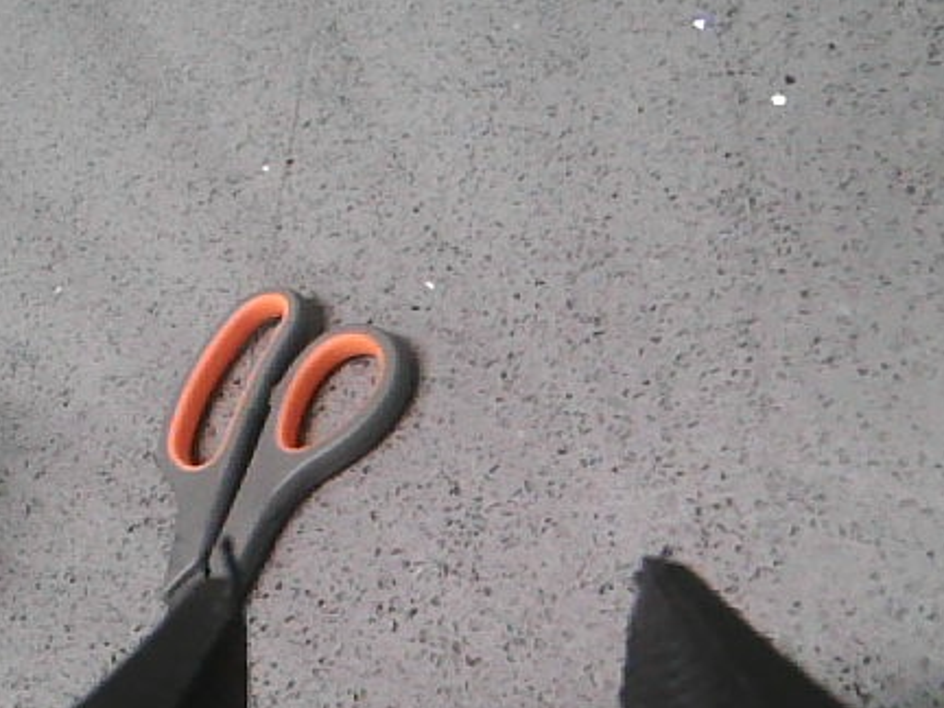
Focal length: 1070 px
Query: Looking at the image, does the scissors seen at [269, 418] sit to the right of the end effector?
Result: No.
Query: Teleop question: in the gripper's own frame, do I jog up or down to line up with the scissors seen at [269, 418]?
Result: Down.
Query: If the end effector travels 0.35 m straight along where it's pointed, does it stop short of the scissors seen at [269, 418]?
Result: No.
